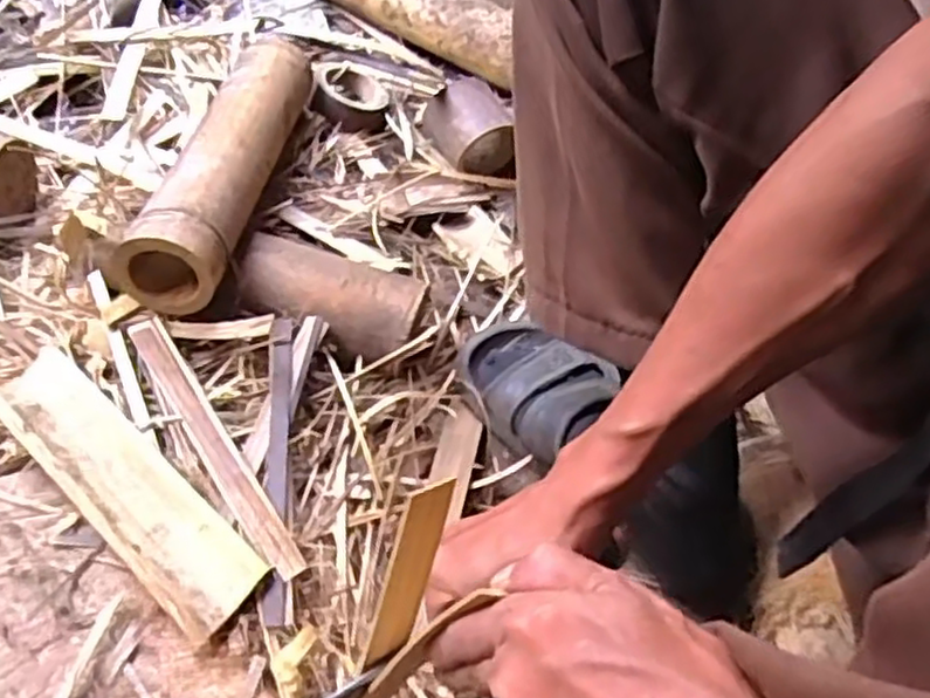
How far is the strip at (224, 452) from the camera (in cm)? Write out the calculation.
Edges: (135, 320), (294, 579)
Physical size ≈ 21.9 cm
Size in the image = sqrt((294 - 135)^2 + (579 - 320)^2) = 304 px
Focal length ≈ 810 px
Depth = focal length * physical size / size in the image = 810 * 21.9 / 304 = 58.4 cm
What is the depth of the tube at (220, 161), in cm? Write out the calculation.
Edges: (307, 55), (141, 305)
Physical size ≈ 26.4 cm
Size in the image = sqrt((307 - 141)^2 + (305 - 55)^2) = 300 px
Depth = focal length * physical size / size in the image = 810 * 26.4 / 300 = 71.3 cm
